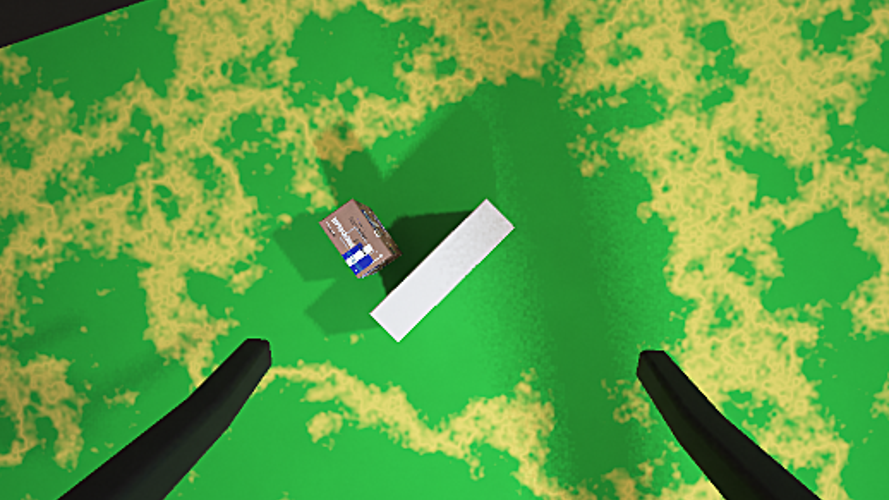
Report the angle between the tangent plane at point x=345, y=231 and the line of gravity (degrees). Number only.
90
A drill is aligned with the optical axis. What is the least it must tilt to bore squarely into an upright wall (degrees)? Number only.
89
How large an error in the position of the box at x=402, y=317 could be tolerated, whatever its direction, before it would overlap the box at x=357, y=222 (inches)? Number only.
0.8
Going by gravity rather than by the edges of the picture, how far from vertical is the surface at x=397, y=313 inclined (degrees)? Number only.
90
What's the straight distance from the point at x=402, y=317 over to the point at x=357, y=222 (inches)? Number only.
3.1
